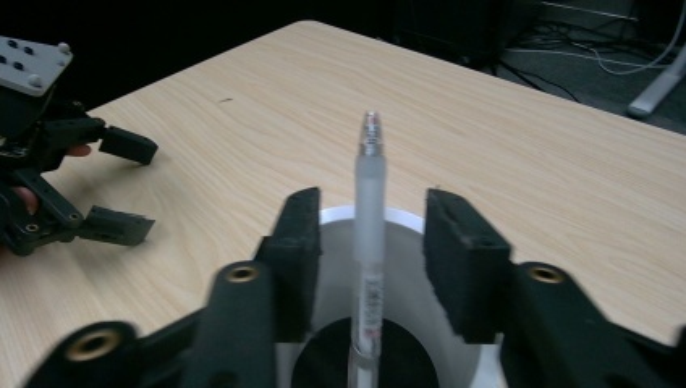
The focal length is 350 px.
What's the depth of point (114, 293) in this frame? Answer: 0.229 m
Range to point (105, 202)? Answer: 0.288 m
Guess how far point (21, 183) is from the lens. Answer: 0.210 m
how far away is point (311, 107) from the camera in this shot Answer: 0.367 m
What's the range from the camera to point (88, 348)? Answer: 0.057 m
What depth does the camera see point (227, 113) at? Answer: 0.369 m
Compute the depth of point (345, 177) in camera coordinates. Answer: 0.290 m
